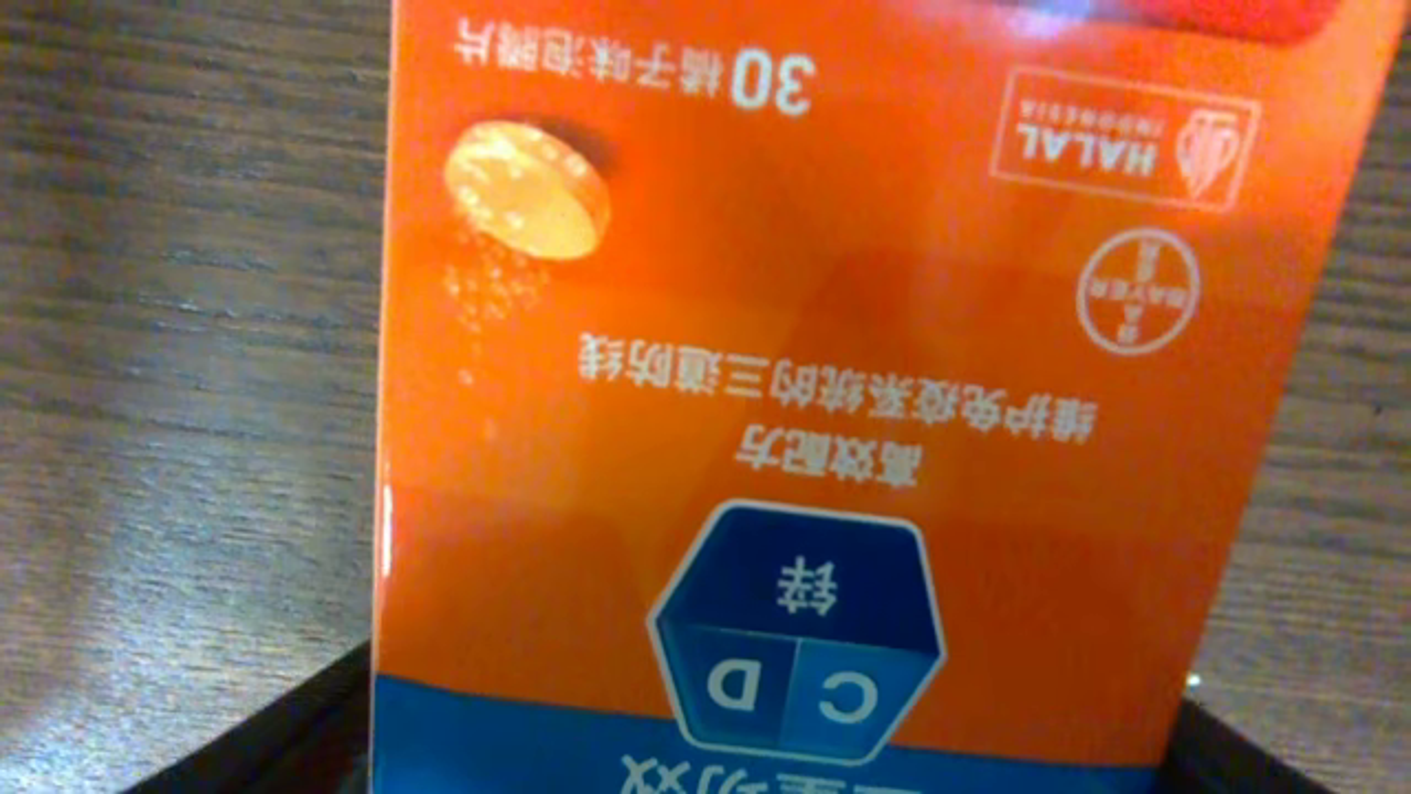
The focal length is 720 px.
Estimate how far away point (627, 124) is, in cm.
4.7
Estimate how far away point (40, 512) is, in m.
0.09
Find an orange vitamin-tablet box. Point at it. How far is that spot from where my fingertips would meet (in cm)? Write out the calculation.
Where the fingertips would meet: at (697, 657), depth ≈ 9.5 cm
Orange vitamin-tablet box: at (854, 263), depth ≈ 4.9 cm
Ahead = object depth - fingertip depth = 4.9 - 9.5 = -4.6 cm
Right of the fingertips ≈ 1.1 cm
Down from the fingertips ≈ -4.4 cm
Straight-line distance = √(ahead² + right² + down²) = √((-4.6)² + 1.1² + (-4.4)²) = 6.5 cm
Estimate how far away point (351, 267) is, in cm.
8.7
